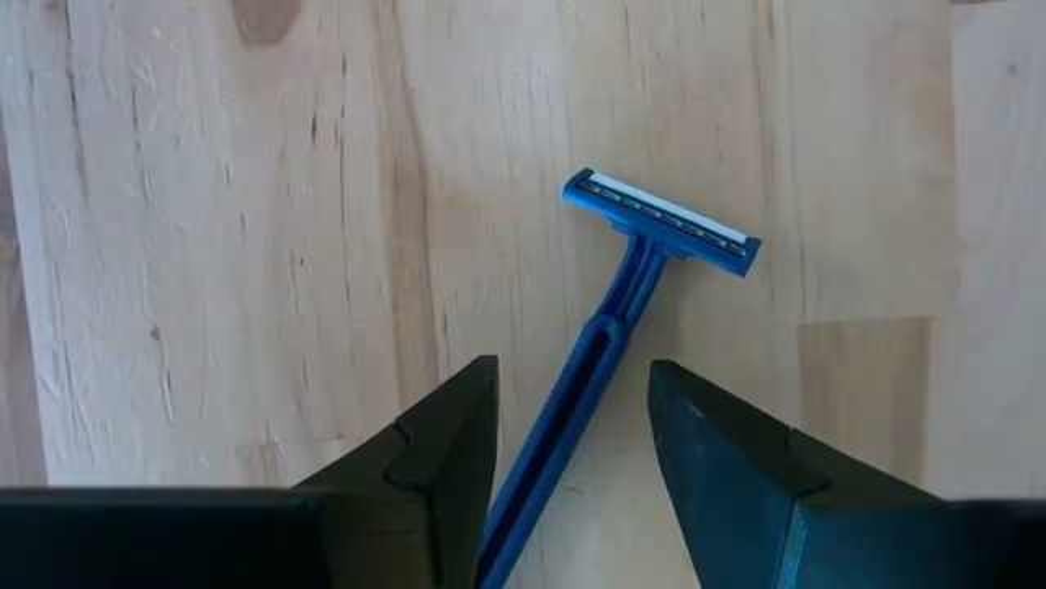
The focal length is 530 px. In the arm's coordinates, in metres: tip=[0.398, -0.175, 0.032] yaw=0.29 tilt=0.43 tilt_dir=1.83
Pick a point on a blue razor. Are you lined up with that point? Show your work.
Blue razor: at (630, 328)
Where the gripper would land: (572, 388)
Gap right in the picture ~ 0.013 m
Gap up in the picture ~ 0.013 m
Picture right, in the arm's axes = (cos(yaw), sin(yaw)) = (cos(0.29), sin(0.29)) = (0.958, 0.286)
Picture up, in the arm's axes = (-sin(yaw), cos(yaw)) = (-0.286, 0.958)
Move = gap right * picture right + gap up * picture up = 0.013 * (0.958, 0.286) + 0.013 * (-0.286, 0.958) = (0.009, 0.016) m
New position = tip + move = (0.398, -0.175) + (0.009, 0.016) = (0.407, -0.159) m
Distance to move = sqrt(0.009**2 + 0.016**2) = 0.018 m
Lined up (within 0.02 m)? 0.018 < 0.02, so yes
